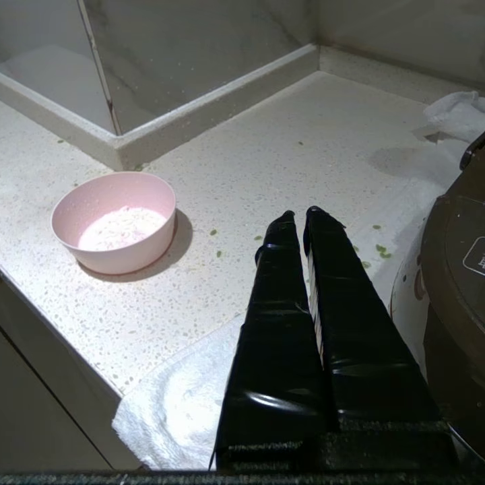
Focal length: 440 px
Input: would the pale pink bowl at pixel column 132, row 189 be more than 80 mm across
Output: Yes
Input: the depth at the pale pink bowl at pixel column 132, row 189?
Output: 47.5 cm
